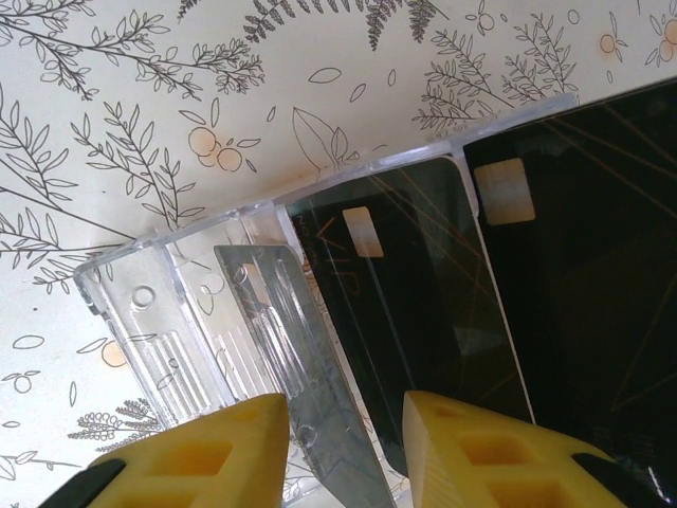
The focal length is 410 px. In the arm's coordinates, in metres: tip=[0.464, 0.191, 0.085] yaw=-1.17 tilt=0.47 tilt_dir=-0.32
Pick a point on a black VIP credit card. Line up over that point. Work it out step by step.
Black VIP credit card: at (391, 243)
Going straight down, the gripper lands at: (288, 333)
Offset right in the image ≈ 0.006 m
Offset up in the image ≈ 0.039 m
Image right, in the arm's axes = (cos(yaw), sin(yaw)) = (cos(-1.17), sin(-1.17)) = (0.390, -0.921)
Image up, in the arm's axes = (-sin(yaw), cos(yaw)) = (0.921, 0.390)
Move = offset right * image right + offset up * image up = 0.006 * (0.390, -0.921) + 0.039 * (0.921, 0.390) = (0.038, 0.010) m
Goal = tip + move = (0.464, 0.191) + (0.038, 0.010) = (0.502, 0.201) m
Length of the move = sqrt(0.038^2 + 0.010^2) = 0.039 m
Lined up before the move (within 0.02 m)? 0.039 >= 0.02, so no
